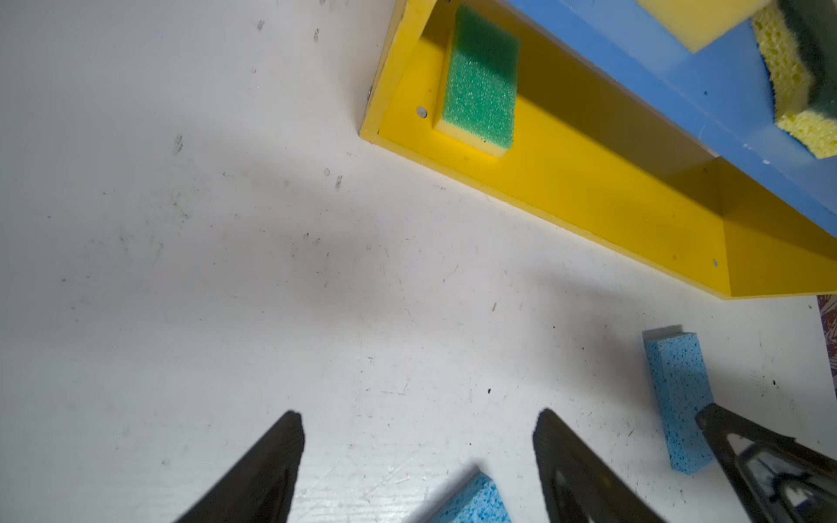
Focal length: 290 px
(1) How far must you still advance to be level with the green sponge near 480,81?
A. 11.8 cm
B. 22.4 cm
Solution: B.
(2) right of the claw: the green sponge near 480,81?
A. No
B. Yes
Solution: B.
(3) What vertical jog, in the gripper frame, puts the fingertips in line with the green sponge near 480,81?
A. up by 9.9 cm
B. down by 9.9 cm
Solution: A.
